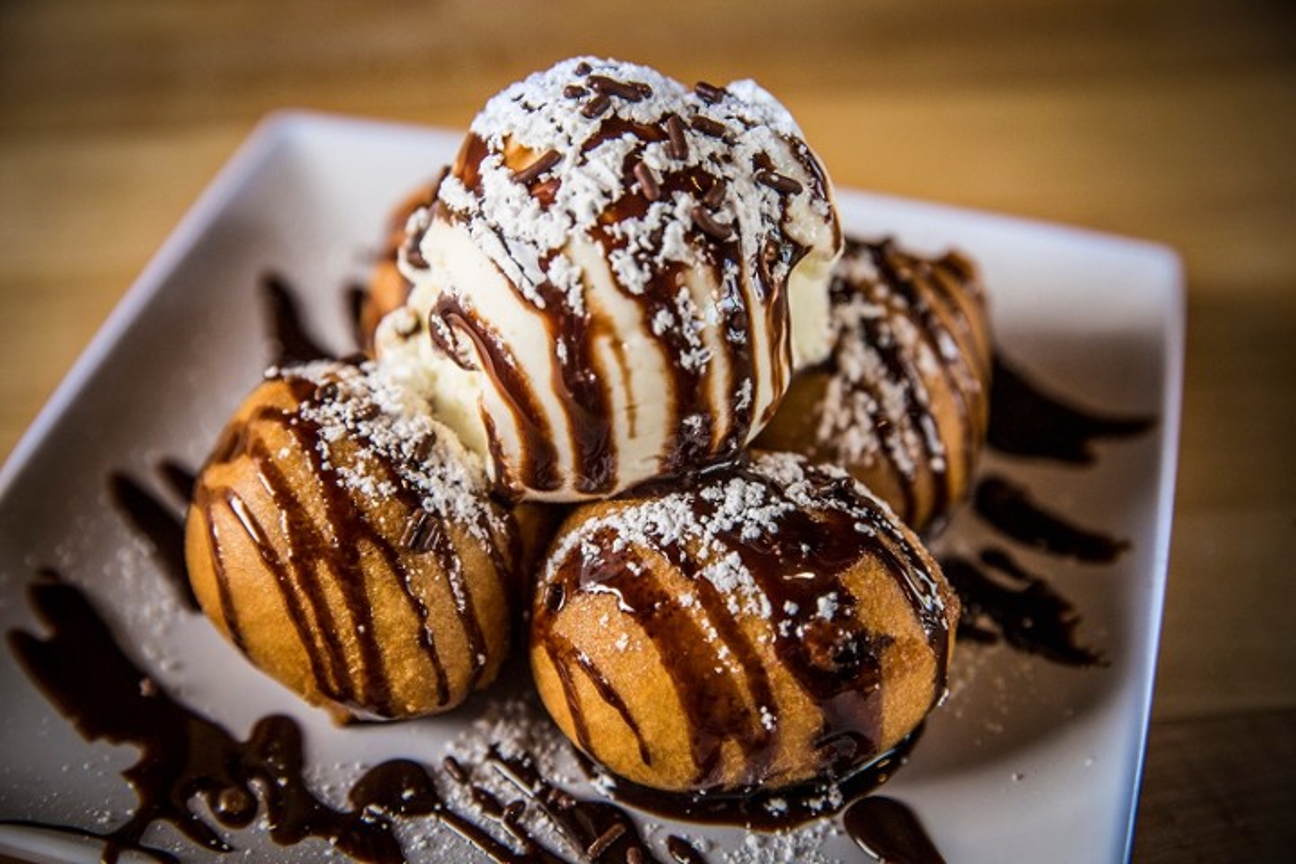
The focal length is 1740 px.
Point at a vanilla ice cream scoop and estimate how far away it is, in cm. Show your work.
Location: (618, 278)
Edge pixels: (456, 429), (791, 119)
Apparent span = √((791 - 456)² + (429 - 119)²) = 456 px
True span ≈ 5.8 cm
Distance = focal length · true span / apparent span = 1740 · 5.8 / 456 = 22.1 cm
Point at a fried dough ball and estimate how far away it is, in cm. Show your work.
Location: (740, 630)
Edge pixels: (531, 645), (956, 612)
Apparent span = √((956 - 531)² + (645 - 612)²) = 426 px
True span ≈ 5.5 cm
Distance = focal length · true span / apparent span = 1740 · 5.5 / 426 = 22.5 cm
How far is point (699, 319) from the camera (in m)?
0.219
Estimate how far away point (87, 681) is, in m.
0.244
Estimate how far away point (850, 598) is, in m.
0.221
